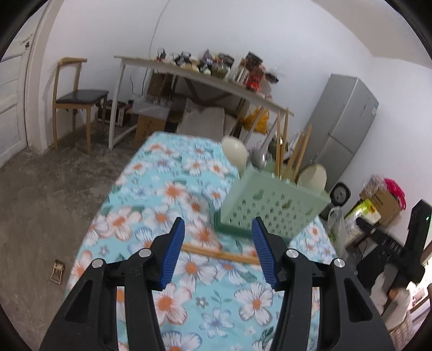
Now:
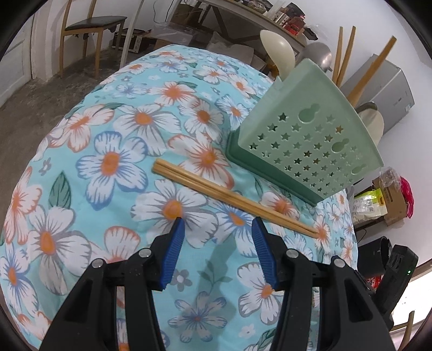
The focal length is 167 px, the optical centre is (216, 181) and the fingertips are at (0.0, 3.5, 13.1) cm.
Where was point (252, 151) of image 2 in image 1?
[230, 224]
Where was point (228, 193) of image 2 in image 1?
[219, 253]
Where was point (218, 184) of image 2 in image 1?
[213, 248]
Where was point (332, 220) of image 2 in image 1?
[306, 251]
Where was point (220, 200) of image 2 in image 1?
[216, 257]
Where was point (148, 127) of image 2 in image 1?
[165, 222]
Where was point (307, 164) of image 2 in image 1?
[269, 221]
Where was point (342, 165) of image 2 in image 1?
[295, 214]
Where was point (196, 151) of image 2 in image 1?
[196, 232]
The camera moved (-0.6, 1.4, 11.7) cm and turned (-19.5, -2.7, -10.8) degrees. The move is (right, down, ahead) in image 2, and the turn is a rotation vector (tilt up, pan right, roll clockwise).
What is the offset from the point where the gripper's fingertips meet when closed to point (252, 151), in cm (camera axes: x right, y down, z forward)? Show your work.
Same point in image 1: (230, 224)
Lens distortion: too large to triangulate
Depth by eye ≈ 18.8 cm
Right of the camera ≈ 4.2 cm
Down from the camera ≈ -3.5 cm
Offset = (right, down, depth) − fingertips = (4.2, -3.5, 18.8) − (0.0, 3.5, 13.1) = (4.2, -7.0, 5.7) cm
Would closing now pinch that exact spot? no
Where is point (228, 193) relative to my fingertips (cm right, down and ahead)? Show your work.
Same point in image 1: (219, 253)
Lens distortion: small
Corrected for the turn = (219, 253) rotated by (19.5, 2.7, 10.8) degrees = (219, 193)
Disparity in x = 219 − 228 = -9 px, too small to triangulate
Depth by eye ≈ 16.1 cm
Right of the camera = (x − centre x) × depth ÷ focal length = (228 − 216) × 16.1 ÷ 167 = 1.2 cm
Down from the camera = (y − centre y) × depth ÷ focal length = (193 − 181) × 16.1 ÷ 167 = 1.2 cm
Offset = (right, down, depth) − fingertips = (1.2, 1.2, 16.1) − (0.0, 3.5, 13.1) = (1.2, -2.3, 3.0) cm
Would closing now pinch that exact spot? no
